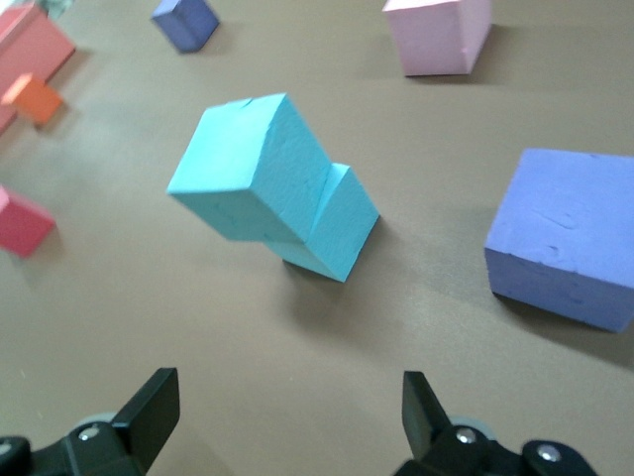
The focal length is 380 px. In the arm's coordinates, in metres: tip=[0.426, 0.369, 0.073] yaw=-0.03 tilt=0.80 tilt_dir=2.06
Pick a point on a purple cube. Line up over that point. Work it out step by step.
Purple cube: pixel (560, 240)
Going straight down, the gripper lands at: (364, 405)
Offset right in the image ≈ 0.117 m
Offset up in the image ≈ 0.048 m
Image right, in the arm's axes = (cos(yaw), sin(yaw)) = (cos(-0.03), sin(-0.03)) = (1.000, -0.030)
Image up, in the arm's axes = (-sin(yaw), cos(yaw)) = (0.030, 1.000)
Move = offset right × image right + offset up × image up = 0.117 × (1.000, -0.030) + 0.048 × (0.030, 1.000) = (0.118, 0.044) m
Goal = tip + move = (0.426, 0.369) + (0.118, 0.044) = (0.544, 0.413) m
Distance to move = √(0.118² + 0.044²) = 0.126 m
Lined up already (within 0.02 m)? 0.126 ≥ 0.02, so no
